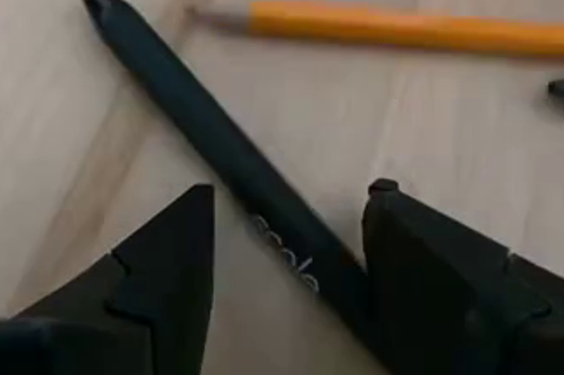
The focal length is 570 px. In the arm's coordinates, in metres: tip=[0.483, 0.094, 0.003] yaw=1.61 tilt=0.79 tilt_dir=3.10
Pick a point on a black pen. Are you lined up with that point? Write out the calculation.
Black pen: pixel (195, 132)
Spot straight below the gripper: (284, 206)
Offset right in the image ≈ -0.017 m
Offset up in the image ≈ 0.015 m
Image right, in the arm's axes = (cos(yaw), sin(yaw)) = (cos(1.61), sin(1.61)) = (-0.039, 0.999)
Image up, in the arm's axes = (-sin(yaw), cos(yaw)) = (-0.999, -0.039)
Move = offset right · image right + offset up · image up = -0.017 · (-0.039, 0.999) + 0.015 · (-0.999, -0.039) = (-0.014, -0.018) m
Goal = tip + move = (0.483, 0.094) + (-0.014, -0.018) = (0.469, 0.076) m
Distance to move = √((-0.014)² + (-0.018)²) = 0.023 m
Lined up (within 0.02 m)? 0.023 ≥ 0.02, so no
